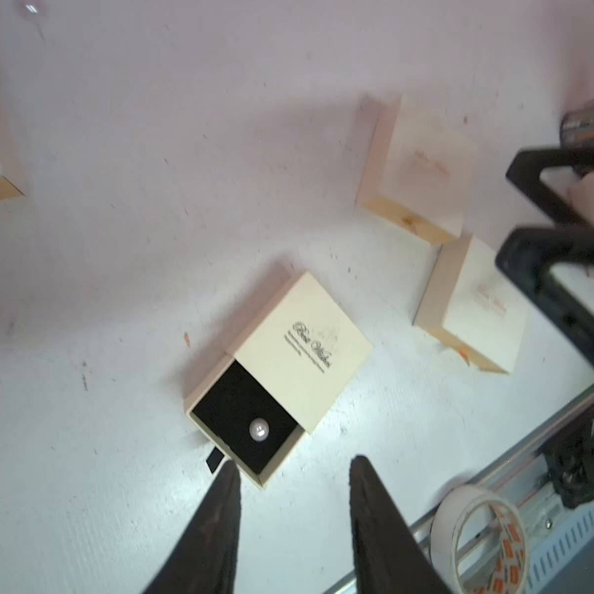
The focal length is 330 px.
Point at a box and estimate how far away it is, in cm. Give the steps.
Location: (283, 372)
Edges: (219, 447), (341, 310)
Apparent size = √((341 − 219)² + (447 − 310)²) = 183 px
Actual size ≈ 12.5 cm
Distance = focal length × actual size ÷ apparent size = 330 × 12.5 ÷ 183 = 22.5 cm
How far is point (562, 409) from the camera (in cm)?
37.2
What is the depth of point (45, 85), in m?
0.225
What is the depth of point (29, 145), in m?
0.219
